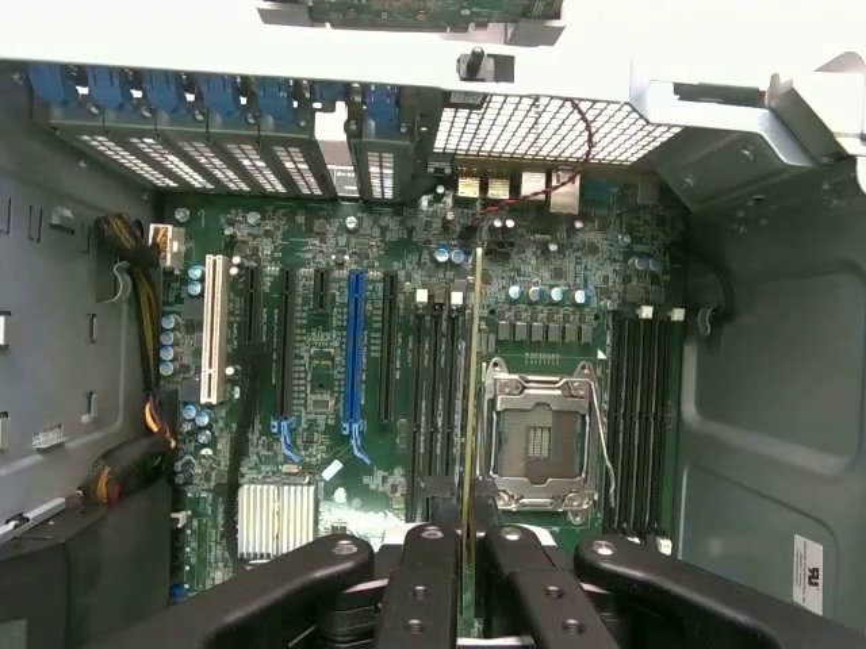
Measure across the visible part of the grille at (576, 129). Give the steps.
Real span ≈ 11.0 cm
Opposite edges: (439, 125), (676, 133)
Span in the image = sqrt((676 - 439)^2 + (133 - 125)^2) = 237 px
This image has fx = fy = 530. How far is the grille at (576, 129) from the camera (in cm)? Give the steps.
Depth = focal length * real span / span in the image = 530 * 11.0 / 237 = 24.6 cm
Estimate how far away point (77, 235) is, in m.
0.243
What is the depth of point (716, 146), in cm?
23.1
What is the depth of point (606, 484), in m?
0.337
